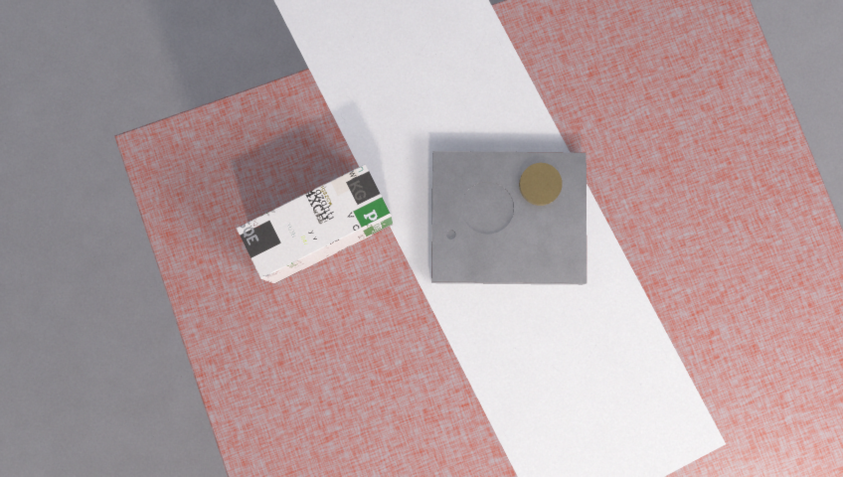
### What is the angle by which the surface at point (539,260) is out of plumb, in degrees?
90°.

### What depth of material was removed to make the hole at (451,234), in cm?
0.5 cm.

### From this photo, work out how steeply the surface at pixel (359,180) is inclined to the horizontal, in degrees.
0°.

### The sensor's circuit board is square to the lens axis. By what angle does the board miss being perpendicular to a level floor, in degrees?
84°.

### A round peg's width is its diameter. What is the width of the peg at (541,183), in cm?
4.3 cm.

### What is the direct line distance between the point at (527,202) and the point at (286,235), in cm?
25.0 cm.

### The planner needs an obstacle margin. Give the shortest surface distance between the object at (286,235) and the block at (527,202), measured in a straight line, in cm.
4.1 cm.

